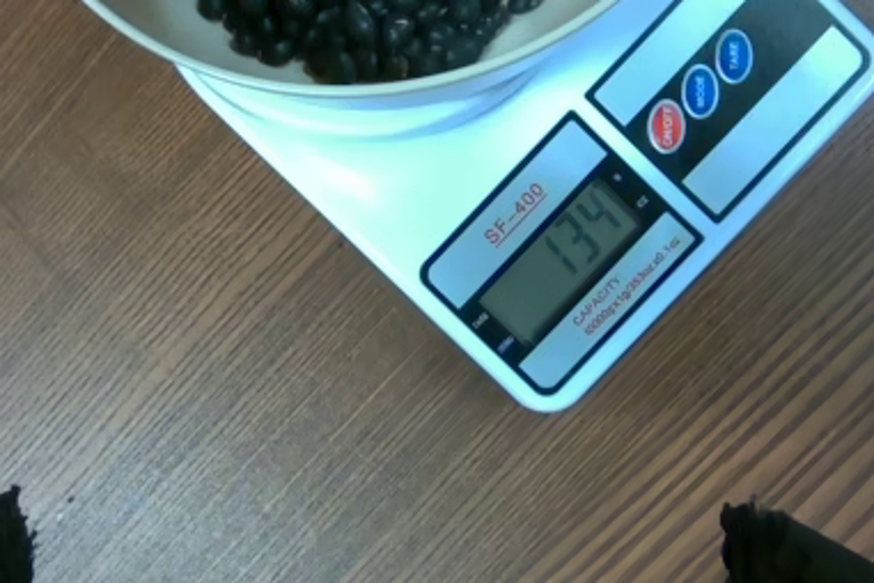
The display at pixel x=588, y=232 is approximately 2 cm in width.
